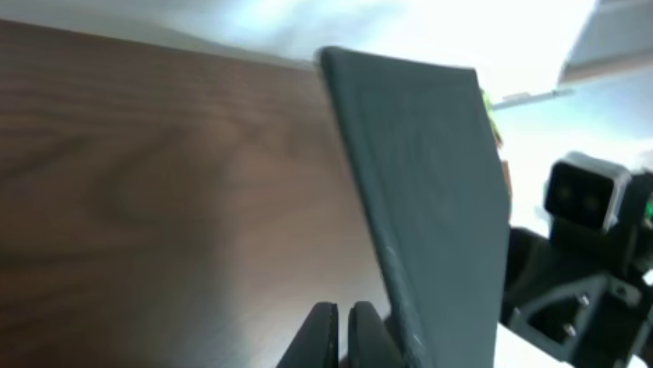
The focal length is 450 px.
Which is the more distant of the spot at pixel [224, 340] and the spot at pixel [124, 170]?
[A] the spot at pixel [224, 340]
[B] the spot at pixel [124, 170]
[A]

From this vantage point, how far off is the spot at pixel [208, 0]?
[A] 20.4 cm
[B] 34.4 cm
[B]

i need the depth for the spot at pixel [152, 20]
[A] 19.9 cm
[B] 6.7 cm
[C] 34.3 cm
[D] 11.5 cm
[C]

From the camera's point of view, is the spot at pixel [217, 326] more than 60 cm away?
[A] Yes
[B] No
[B]

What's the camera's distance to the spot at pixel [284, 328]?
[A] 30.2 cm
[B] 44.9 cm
[B]

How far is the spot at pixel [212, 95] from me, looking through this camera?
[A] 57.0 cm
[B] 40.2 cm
[B]

